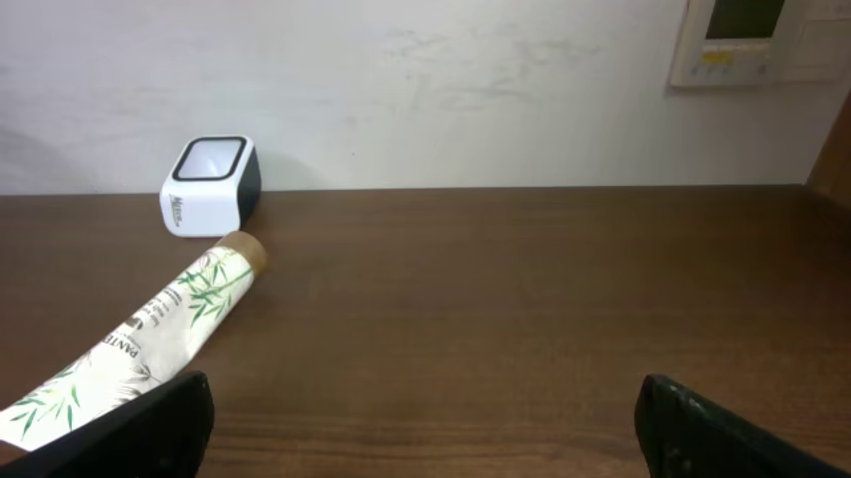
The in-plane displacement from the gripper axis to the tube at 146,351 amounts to 19.0 centimetres left and 12.2 centimetres down.
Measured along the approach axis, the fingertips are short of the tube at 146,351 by 16.2 centimetres.
